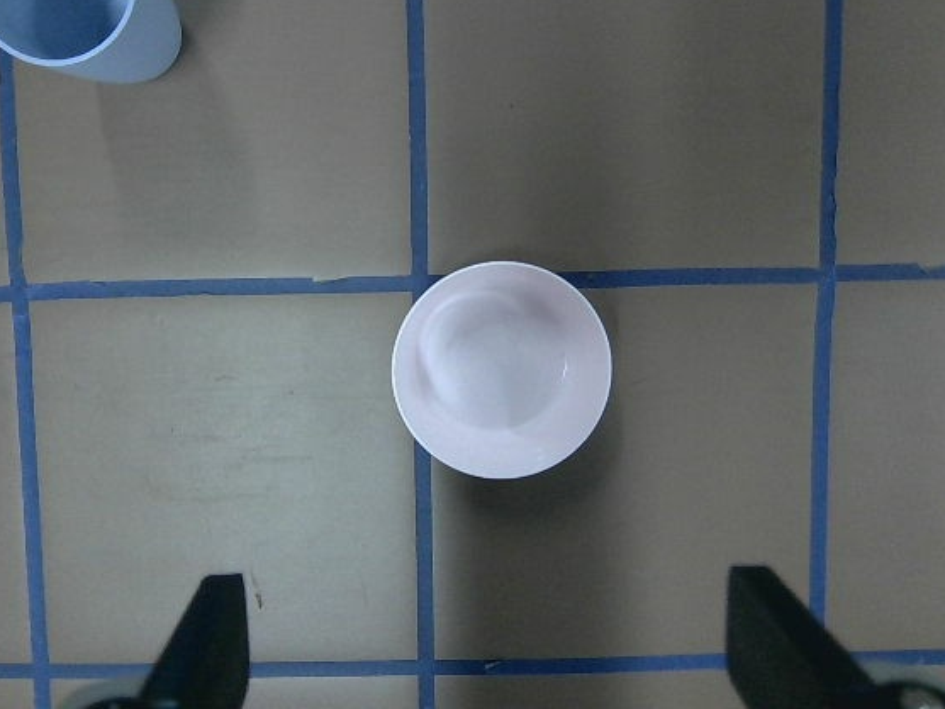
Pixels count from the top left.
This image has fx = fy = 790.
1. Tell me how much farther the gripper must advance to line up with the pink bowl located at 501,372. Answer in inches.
Around 12.1 in
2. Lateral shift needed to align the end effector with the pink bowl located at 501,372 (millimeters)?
Right by 33 mm
